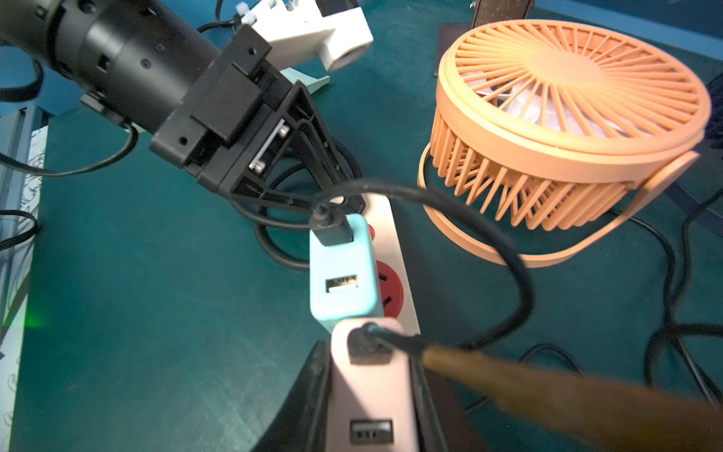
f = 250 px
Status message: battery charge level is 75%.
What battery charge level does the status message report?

The reported battery charge level is 75%.

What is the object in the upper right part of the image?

It is an orange fan.

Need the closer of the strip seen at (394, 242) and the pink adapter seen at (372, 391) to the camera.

The pink adapter sits closer.

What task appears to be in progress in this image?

Robotic grippers appear to be handling plug adapters and cables at a power strip.

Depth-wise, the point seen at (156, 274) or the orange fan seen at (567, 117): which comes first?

That would be the orange fan.

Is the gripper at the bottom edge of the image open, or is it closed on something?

Closed on an object.

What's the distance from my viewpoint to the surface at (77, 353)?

About 17.7 cm.

